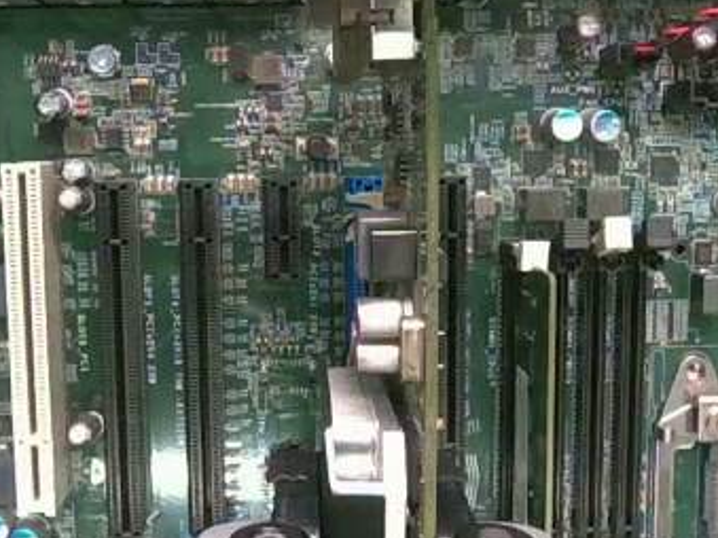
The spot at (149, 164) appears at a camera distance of 20.5cm.
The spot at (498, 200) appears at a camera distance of 21.5cm.
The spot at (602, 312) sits 21.8cm from the camera.
